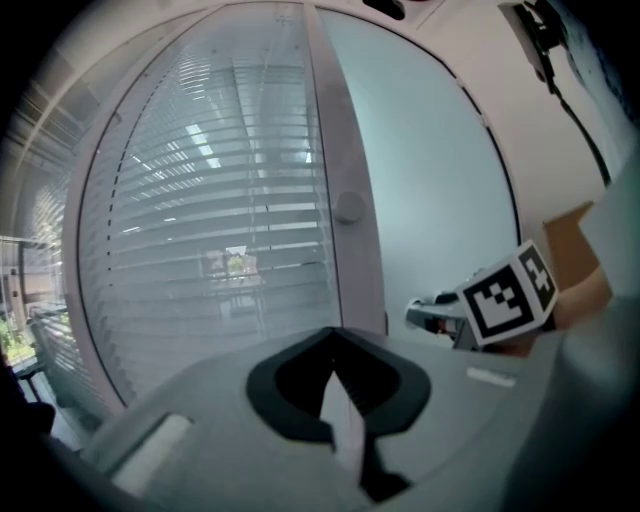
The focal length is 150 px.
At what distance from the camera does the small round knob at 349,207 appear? 138 millimeters.
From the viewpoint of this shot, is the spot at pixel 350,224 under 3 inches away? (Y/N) N.
